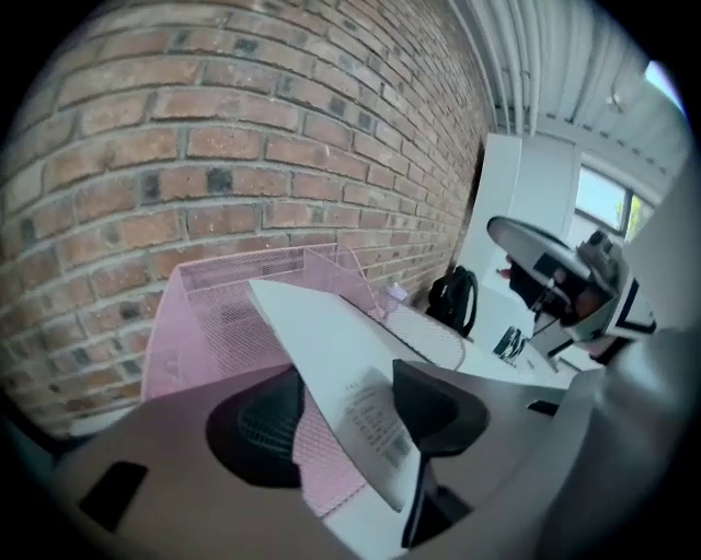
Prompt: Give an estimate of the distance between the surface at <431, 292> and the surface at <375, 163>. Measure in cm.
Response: Roughly 72.7 cm in a straight line.

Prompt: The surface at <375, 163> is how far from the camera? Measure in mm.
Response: Depth: 361 mm.

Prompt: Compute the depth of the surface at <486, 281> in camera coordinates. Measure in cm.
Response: About 103.5 cm.

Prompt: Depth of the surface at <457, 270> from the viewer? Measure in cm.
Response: 78.8 cm from the camera.

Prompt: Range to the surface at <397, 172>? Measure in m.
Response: The camera is 0.426 m from the surface at <397, 172>.

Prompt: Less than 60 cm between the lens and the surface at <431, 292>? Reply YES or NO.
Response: NO

